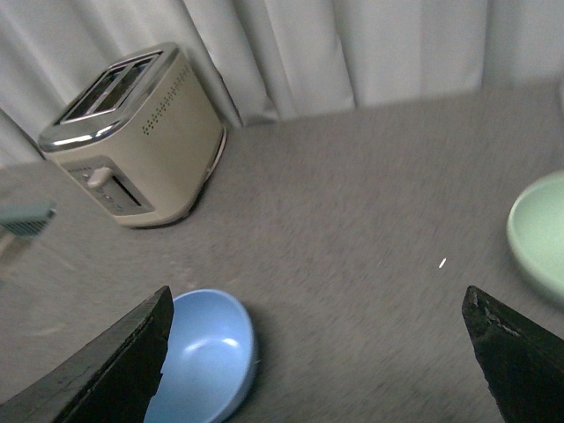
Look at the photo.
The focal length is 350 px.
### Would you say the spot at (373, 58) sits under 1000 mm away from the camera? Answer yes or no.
Yes.

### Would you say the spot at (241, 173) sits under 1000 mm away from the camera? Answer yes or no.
Yes.

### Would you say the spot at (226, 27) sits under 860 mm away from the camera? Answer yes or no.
Yes.

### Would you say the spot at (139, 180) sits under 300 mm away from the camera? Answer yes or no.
No.

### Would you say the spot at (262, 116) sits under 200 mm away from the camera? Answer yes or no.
No.

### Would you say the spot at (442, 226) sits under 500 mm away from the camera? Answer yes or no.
Yes.

